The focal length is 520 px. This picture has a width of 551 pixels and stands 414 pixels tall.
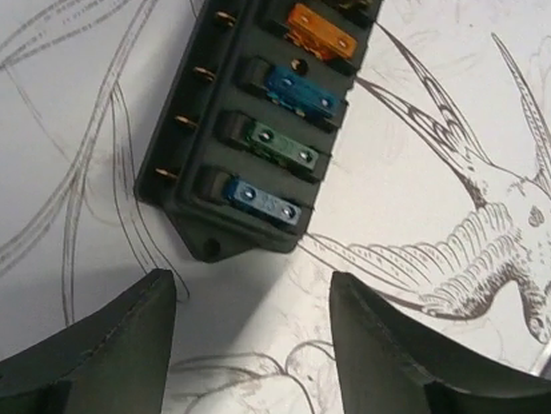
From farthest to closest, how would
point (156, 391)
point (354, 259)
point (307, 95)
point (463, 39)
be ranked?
point (463, 39)
point (354, 259)
point (307, 95)
point (156, 391)

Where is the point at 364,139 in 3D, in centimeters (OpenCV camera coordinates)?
(3.1, -2.3, 18.4)

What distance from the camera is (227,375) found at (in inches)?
6.36

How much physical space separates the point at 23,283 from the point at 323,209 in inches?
3.73

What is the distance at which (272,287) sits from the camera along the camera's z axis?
0.169 metres

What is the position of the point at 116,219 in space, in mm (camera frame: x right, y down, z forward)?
(-45, 4, 147)

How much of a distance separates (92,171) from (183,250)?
3.5 centimetres

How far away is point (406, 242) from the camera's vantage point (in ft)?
0.628

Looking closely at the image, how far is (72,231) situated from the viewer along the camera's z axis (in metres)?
0.142

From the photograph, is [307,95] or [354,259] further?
[354,259]

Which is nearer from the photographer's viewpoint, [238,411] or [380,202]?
[238,411]

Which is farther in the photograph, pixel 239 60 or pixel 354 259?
pixel 354 259

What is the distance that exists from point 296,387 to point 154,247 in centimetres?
6.7

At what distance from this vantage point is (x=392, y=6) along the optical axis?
0.619ft

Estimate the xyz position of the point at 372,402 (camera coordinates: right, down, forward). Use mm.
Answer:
(18, 37, 97)

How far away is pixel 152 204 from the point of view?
14.9 cm

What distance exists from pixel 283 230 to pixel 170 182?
35 millimetres

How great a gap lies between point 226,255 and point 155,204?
0.085 ft

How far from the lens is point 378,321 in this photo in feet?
0.336

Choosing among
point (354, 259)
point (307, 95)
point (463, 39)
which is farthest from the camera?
point (463, 39)

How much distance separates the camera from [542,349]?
8.80 inches

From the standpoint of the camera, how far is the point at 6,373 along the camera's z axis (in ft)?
0.244

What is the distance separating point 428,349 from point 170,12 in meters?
0.119
